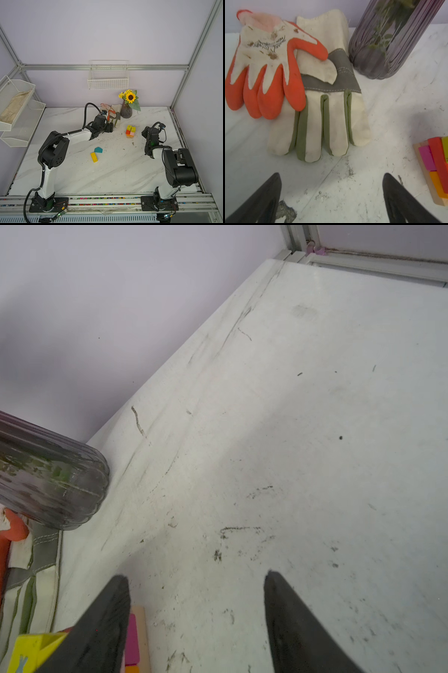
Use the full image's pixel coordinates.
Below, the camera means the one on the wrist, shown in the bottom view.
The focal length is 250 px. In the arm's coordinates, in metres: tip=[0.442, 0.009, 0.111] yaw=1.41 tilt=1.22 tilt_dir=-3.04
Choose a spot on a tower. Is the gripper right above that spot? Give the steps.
Tower: pixel (136, 632)
Where the gripper would land: (280, 610)
Gap right in the image ≈ -0.105 m
Gap up in the image ≈ -0.007 m
Image right, in the arm's axes = (cos(yaw), sin(yaw)) = (cos(1.41), sin(1.41)) = (0.160, 0.987)
Image up, in the arm's axes = (-sin(yaw), cos(yaw)) = (-0.987, 0.160)
Move = gap right × image right + gap up × image up = -0.105 × (0.160, 0.987) + (-0.007) × (-0.987, 0.160) = (-0.010, -0.105) m
Target = tip + move = (0.442, 0.009) + (-0.010, -0.105) = (0.432, -0.096) m
Distance to move = √((-0.010)² + (-0.105)²) = 0.105 m
Lined up (within 0.02 m)? 0.105 ≥ 0.02, so no
